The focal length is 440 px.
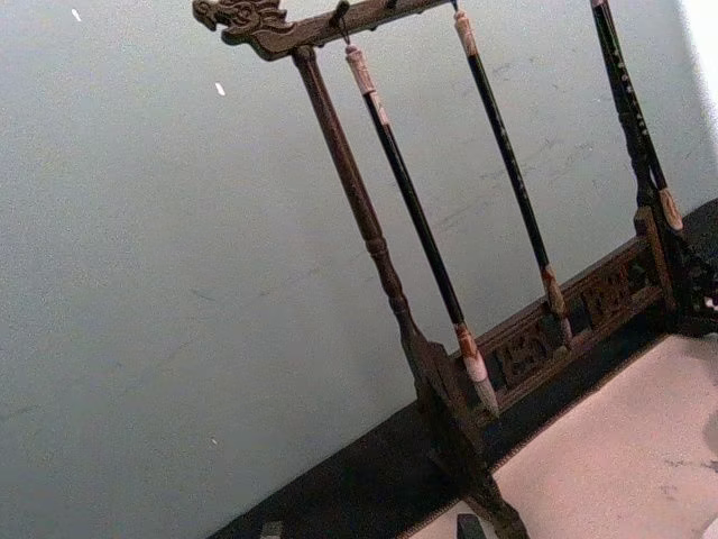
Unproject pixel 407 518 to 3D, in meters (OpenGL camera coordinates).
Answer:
(0.027, -0.147, -0.252)

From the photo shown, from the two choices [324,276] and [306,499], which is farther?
[324,276]

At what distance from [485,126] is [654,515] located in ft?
1.186

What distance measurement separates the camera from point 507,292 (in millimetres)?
490

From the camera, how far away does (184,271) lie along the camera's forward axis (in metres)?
0.377

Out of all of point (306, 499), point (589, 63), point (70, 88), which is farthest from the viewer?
point (589, 63)

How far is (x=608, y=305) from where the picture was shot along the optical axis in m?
0.310

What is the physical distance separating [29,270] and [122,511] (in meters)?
0.223

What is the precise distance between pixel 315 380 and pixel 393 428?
0.113m

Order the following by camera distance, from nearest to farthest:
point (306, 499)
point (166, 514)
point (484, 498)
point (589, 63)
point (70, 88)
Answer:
1. point (484, 498)
2. point (306, 499)
3. point (70, 88)
4. point (166, 514)
5. point (589, 63)

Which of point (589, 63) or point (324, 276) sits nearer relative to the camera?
point (324, 276)

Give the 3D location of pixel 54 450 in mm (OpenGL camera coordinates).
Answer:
(-253, -155, -362)

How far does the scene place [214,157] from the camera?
371 mm

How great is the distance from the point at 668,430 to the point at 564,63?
0.397 m

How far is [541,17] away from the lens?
0.457 metres

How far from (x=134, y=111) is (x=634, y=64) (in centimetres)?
53.4

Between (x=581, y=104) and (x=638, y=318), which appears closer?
(x=638, y=318)

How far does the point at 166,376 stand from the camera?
383 millimetres

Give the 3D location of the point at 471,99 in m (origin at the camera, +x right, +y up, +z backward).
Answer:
(0.112, 0.164, -0.444)

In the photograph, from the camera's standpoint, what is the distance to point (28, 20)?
314 mm

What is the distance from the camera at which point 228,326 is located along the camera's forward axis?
39.5cm

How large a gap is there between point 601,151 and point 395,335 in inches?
12.71

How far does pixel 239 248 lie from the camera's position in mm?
389
